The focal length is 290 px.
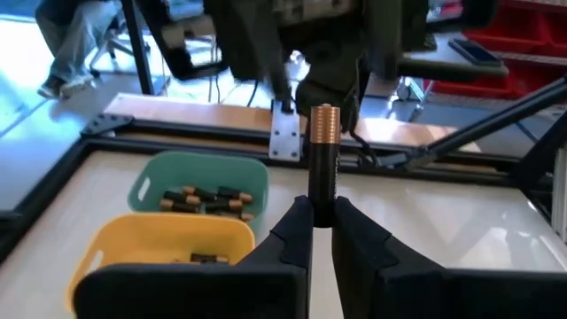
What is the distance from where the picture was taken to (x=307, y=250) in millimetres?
68

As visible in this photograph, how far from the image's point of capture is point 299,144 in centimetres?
48.5

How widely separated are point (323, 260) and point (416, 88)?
7.110 feet

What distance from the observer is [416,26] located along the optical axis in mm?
144

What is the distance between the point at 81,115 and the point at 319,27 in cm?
215.4

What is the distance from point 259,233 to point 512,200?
425 millimetres

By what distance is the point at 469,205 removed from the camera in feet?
1.483

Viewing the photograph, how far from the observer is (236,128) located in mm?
509

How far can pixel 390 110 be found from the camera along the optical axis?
2.168 m

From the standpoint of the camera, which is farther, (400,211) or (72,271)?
(400,211)

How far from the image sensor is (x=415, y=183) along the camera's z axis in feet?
1.555

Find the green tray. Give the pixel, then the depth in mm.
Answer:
(145, 181), 355 mm

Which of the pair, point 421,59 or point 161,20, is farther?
point 421,59

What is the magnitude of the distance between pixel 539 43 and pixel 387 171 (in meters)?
2.018

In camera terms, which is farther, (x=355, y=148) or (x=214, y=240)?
(x=355, y=148)

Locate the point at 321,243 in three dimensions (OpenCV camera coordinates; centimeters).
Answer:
(4.5, 10.4, 37.0)

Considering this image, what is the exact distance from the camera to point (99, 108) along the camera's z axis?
6.252ft

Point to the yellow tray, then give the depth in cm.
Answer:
[116,244], 30.1 cm

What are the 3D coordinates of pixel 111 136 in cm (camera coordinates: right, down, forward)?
(-28.1, -4.3, 45.7)
